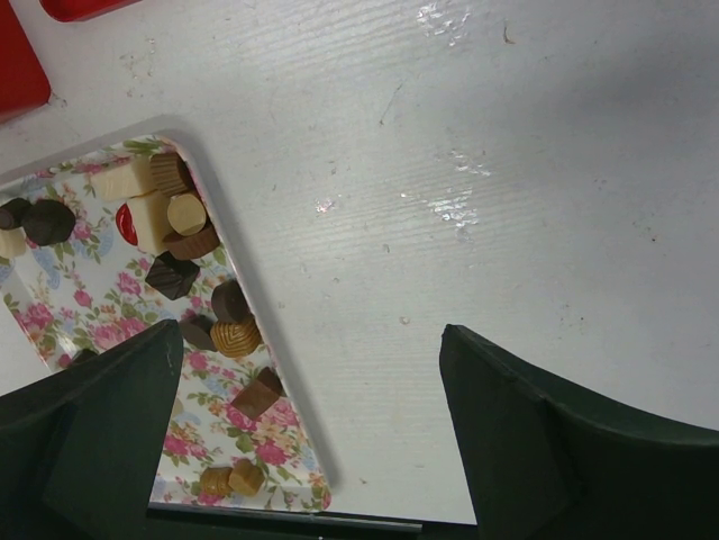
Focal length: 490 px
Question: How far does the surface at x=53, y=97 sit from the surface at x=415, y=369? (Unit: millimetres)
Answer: approximately 276 millimetres

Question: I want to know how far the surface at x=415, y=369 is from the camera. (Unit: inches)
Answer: approximately 12.0 inches

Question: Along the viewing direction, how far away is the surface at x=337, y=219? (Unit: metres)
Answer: approximately 0.271 metres

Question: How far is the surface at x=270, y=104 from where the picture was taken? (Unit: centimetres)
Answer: approximately 24.9 centimetres

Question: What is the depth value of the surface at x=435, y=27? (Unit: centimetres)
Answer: approximately 21.6 centimetres

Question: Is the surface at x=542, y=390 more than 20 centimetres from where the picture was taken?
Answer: no

